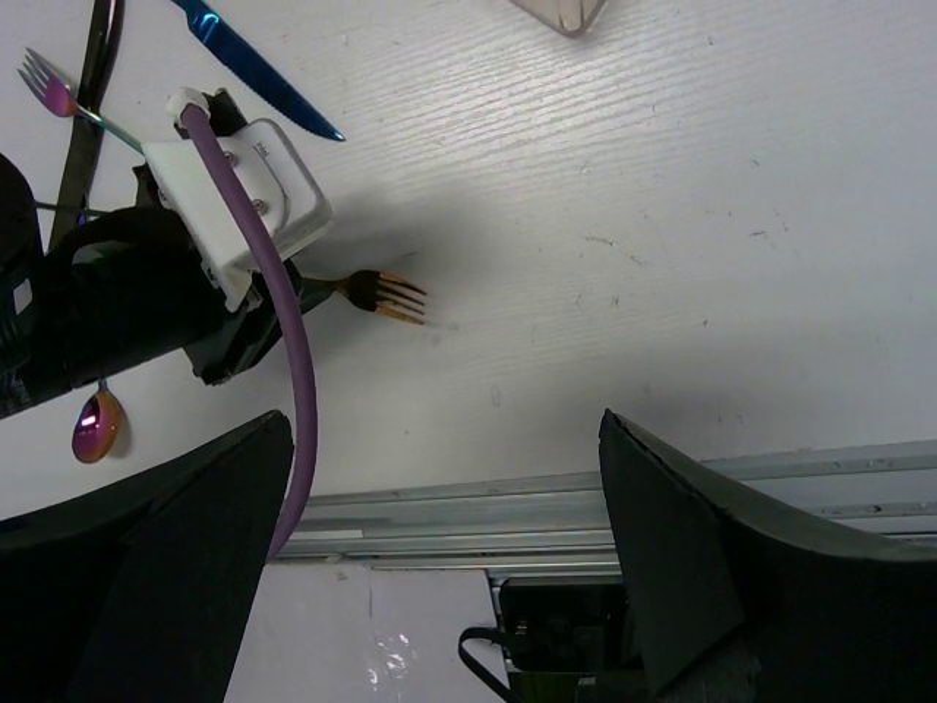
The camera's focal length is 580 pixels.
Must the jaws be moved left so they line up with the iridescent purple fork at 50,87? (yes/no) Yes
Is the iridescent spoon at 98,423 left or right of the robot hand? Left
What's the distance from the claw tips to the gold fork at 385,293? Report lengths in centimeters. 22.9 centimeters
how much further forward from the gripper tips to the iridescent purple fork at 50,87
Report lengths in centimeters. 29.9 centimeters
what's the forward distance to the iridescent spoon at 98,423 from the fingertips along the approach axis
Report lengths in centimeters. 14.9 centimeters
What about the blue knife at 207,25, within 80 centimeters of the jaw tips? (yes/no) Yes
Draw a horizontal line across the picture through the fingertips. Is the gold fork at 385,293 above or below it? Above
